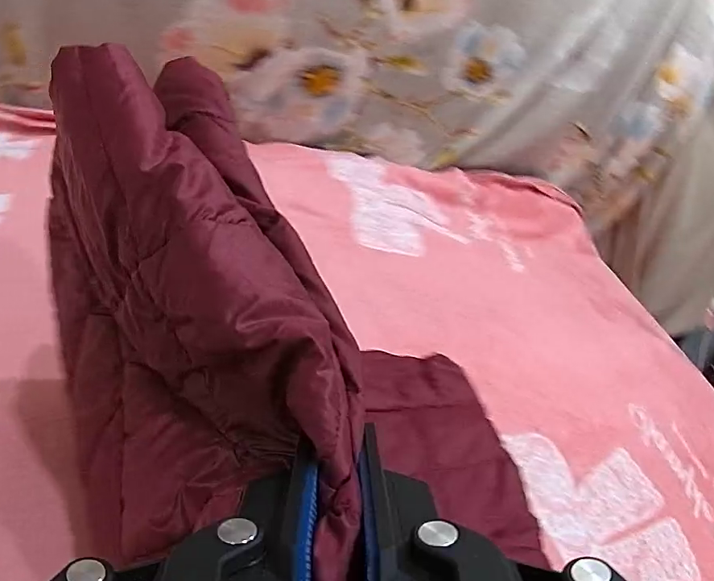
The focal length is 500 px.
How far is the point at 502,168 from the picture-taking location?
0.985 meters

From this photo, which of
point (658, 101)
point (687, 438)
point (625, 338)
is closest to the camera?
point (687, 438)

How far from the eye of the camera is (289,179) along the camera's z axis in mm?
742

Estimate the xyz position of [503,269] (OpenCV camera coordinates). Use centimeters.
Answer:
(23.4, -3.4, 76.9)

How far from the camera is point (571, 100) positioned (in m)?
0.900

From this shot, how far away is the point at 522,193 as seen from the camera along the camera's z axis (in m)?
0.977

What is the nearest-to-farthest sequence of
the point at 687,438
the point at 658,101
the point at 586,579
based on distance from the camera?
the point at 586,579, the point at 687,438, the point at 658,101

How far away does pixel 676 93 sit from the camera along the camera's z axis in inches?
32.51

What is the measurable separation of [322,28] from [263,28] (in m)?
0.091

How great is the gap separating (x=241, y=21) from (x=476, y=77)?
0.442 meters

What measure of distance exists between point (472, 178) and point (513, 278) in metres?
0.289

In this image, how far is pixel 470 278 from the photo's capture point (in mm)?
709

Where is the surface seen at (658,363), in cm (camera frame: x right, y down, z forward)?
(50.2, 11.5, 70.9)

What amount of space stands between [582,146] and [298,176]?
649 mm

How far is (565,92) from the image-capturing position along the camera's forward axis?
0.887 metres

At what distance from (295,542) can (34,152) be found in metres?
0.712

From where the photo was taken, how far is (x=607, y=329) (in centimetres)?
73.7

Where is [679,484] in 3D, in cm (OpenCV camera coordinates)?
(39.6, 23.1, 47.6)

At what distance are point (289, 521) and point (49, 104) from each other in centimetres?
76.1

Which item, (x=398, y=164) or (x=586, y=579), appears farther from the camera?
(x=398, y=164)

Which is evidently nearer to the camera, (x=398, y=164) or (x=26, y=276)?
(x=26, y=276)

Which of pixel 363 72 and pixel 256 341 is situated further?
pixel 363 72

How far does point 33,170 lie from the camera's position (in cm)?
54.9
